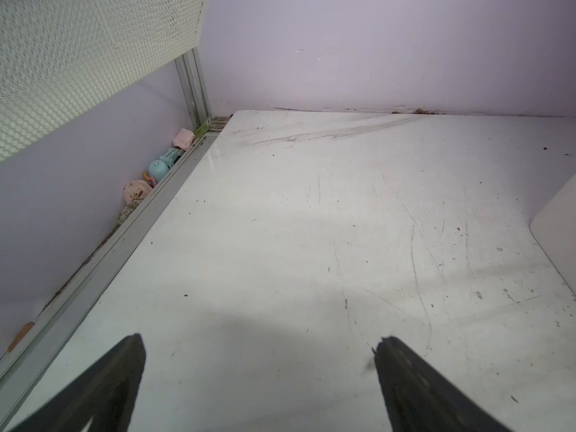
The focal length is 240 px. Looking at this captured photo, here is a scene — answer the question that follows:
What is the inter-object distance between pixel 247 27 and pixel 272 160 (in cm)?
20.6

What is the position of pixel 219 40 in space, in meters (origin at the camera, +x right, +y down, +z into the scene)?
(-0.112, -0.266, 0.378)

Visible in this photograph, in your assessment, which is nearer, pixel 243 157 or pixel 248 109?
pixel 243 157

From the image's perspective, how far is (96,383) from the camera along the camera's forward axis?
0.220ft

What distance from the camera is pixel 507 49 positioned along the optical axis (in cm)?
33.5

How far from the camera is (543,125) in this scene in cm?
35.1

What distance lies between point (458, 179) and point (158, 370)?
0.330 m

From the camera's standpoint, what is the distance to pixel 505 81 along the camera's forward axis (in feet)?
1.171

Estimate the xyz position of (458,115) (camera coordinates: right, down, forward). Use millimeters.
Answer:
(249, -140, 383)

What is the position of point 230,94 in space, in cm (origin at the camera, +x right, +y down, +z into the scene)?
(-10.6, -20.8, 42.9)

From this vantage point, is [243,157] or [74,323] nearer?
[74,323]

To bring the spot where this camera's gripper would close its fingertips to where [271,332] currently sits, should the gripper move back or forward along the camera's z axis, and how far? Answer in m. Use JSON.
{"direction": "forward", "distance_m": 0.083}

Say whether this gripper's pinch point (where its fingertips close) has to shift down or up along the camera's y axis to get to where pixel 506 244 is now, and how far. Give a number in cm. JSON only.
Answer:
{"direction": "up", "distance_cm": 2.7}

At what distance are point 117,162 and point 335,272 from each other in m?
0.286

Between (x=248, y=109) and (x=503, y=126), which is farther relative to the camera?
(x=248, y=109)

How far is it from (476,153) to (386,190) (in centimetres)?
13.2

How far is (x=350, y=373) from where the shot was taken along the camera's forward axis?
0.162 meters

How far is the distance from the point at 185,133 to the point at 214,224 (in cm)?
22.1

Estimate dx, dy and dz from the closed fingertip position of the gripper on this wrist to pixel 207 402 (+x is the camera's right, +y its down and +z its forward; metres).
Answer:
(-0.042, 0.061, 0.055)

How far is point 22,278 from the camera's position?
20.2 cm

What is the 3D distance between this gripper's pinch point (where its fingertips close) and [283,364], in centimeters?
8.2

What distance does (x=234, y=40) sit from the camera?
37.5cm

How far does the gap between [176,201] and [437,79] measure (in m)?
0.396

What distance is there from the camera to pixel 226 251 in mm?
229

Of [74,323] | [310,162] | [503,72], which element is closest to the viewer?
[74,323]

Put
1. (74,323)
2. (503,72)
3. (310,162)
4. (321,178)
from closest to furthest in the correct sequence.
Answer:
(74,323) < (321,178) < (310,162) < (503,72)

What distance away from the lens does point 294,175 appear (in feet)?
0.996
